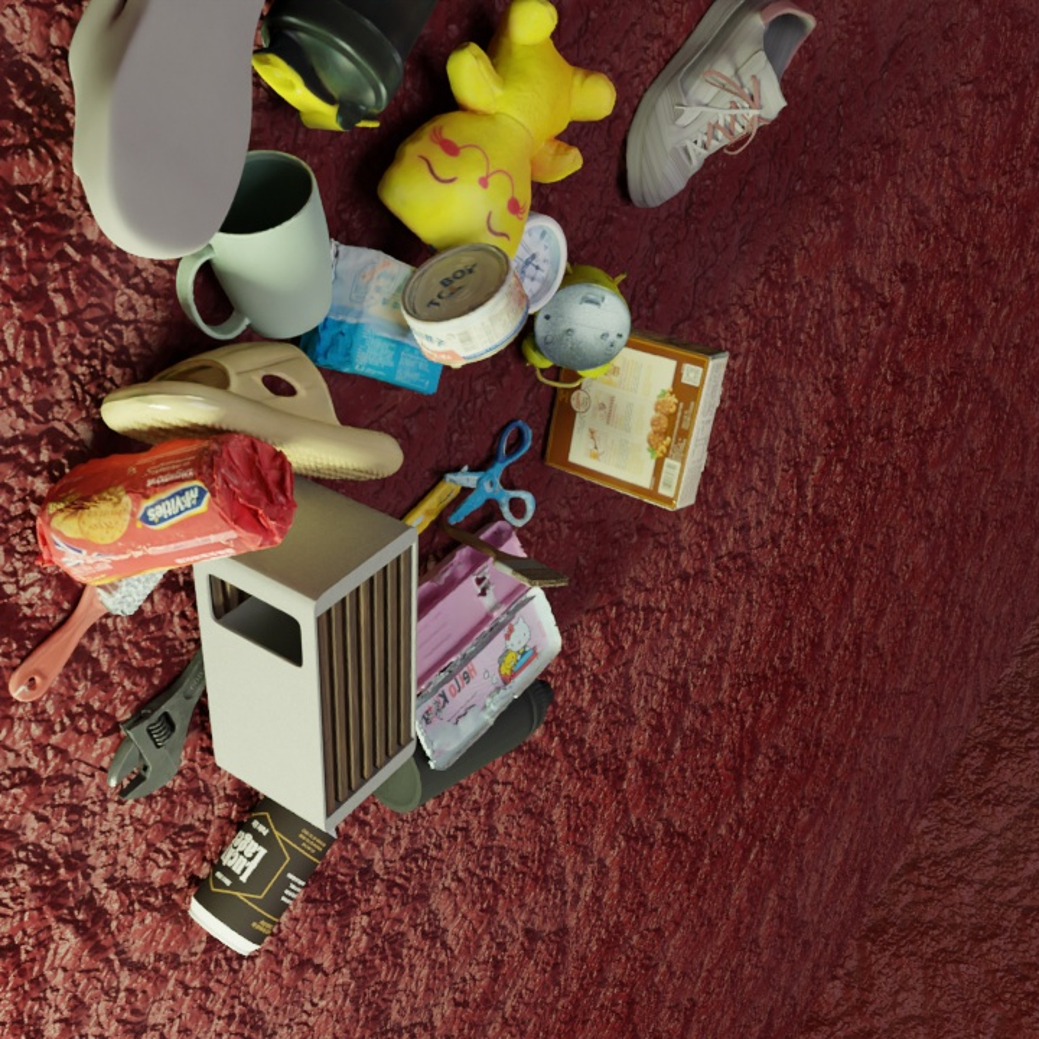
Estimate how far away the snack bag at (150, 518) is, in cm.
84.3
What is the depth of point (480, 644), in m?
1.171
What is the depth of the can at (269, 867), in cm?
112.0
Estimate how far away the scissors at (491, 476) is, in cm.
118.5
